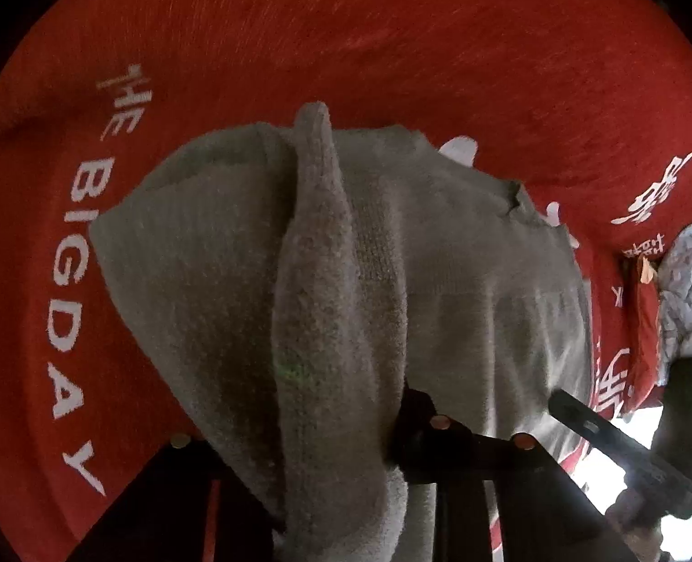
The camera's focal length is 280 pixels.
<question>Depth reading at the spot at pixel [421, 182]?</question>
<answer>174 mm.</answer>
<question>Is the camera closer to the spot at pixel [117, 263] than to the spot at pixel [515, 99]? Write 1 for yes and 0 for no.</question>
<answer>1</answer>
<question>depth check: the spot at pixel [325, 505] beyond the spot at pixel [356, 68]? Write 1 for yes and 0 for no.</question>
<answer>0</answer>
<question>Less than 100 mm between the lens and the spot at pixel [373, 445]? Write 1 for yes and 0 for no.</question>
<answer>1</answer>
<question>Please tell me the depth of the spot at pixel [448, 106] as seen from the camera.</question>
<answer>159 mm.</answer>
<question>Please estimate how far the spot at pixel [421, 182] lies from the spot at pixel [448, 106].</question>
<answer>61 mm.</answer>
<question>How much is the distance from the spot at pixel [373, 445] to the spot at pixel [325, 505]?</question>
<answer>24 mm.</answer>
